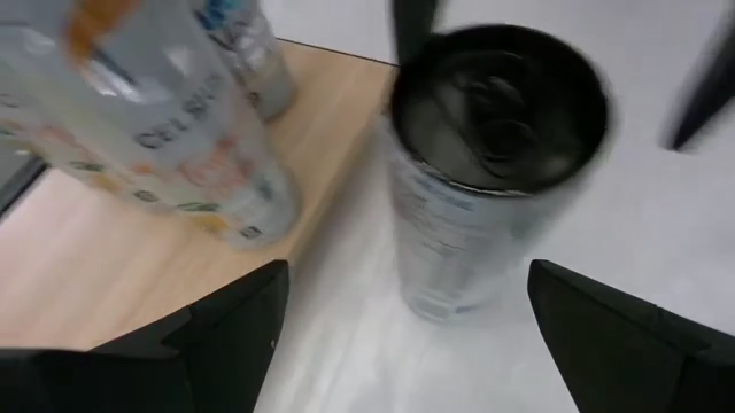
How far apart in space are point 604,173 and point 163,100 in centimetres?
25.6

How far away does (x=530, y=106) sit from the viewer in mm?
92

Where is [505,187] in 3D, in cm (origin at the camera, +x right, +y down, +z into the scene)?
(3.0, -0.5, 8.3)

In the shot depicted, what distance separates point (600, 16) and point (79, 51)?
0.36 meters

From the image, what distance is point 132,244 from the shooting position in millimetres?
219

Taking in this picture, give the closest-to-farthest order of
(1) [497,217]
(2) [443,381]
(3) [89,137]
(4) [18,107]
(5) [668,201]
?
(1) [497,217] < (3) [89,137] < (4) [18,107] < (2) [443,381] < (5) [668,201]

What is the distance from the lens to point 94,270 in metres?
0.21

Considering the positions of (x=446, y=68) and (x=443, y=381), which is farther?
(x=443, y=381)

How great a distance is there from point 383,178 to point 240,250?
112 millimetres

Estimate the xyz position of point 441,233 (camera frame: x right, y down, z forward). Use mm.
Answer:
(20, 7, 105)

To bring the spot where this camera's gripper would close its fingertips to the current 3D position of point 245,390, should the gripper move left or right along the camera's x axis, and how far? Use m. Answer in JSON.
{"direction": "left", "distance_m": 0.037}

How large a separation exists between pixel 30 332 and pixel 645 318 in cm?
27.9

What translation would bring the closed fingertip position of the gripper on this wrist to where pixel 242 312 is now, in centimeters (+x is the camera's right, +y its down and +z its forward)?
(-3.7, 0.2, -3.3)

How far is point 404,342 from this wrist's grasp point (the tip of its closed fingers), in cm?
12.2

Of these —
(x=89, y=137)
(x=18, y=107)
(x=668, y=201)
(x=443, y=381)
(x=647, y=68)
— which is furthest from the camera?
(x=647, y=68)

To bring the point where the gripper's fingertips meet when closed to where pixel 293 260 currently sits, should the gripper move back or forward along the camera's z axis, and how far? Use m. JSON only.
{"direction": "forward", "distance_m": 0.099}

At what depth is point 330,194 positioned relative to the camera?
0.22m

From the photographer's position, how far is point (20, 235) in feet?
0.77

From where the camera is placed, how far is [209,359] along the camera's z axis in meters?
0.07

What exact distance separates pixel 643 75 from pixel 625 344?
0.946ft

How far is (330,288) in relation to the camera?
238 mm

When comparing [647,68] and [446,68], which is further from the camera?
[647,68]

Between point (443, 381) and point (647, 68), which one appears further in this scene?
point (647, 68)

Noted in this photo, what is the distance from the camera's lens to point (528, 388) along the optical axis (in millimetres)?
197

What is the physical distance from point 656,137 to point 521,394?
0.20 m

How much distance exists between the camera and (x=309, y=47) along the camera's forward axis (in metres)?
0.27

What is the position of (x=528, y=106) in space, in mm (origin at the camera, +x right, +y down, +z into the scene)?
(39, -26, 92)
